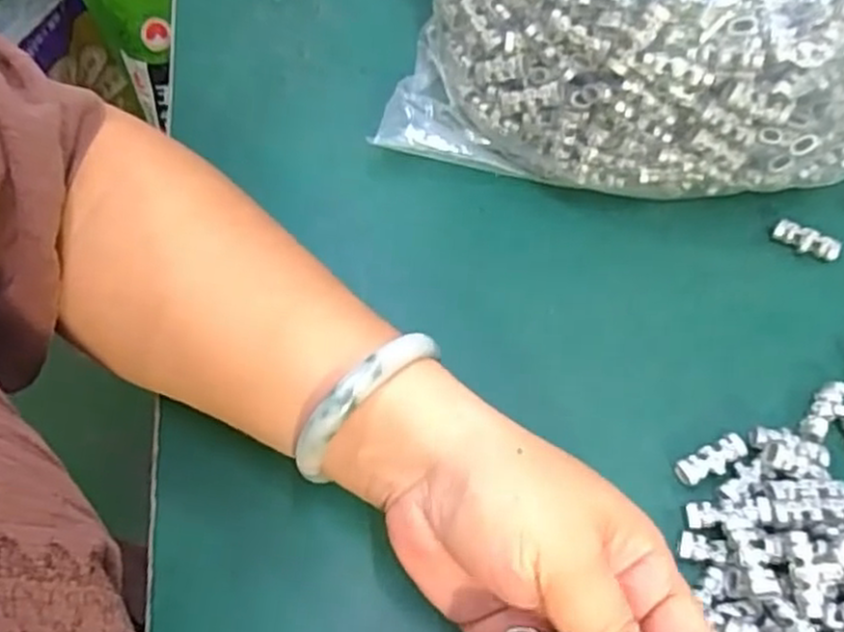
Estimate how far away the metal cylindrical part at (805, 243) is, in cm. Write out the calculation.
Edges: (772, 228), (840, 254)
Real span ≈ 3.6 cm
Span in the image = √((840 − 772)² + (254 − 228)²) = 73 px
Focal length ≈ 760 px
Distance = focal length × real span ÷ span in the image = 760 × 3.6 ÷ 73 = 37.5 cm
